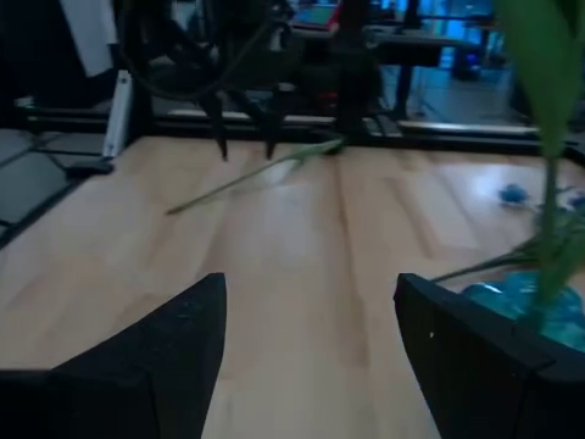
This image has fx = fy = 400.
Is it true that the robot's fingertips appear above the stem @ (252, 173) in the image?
no
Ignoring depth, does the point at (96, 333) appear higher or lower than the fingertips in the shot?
lower
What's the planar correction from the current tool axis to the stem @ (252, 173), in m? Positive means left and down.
0.046, 0.073
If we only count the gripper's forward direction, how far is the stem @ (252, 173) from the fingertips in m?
0.432
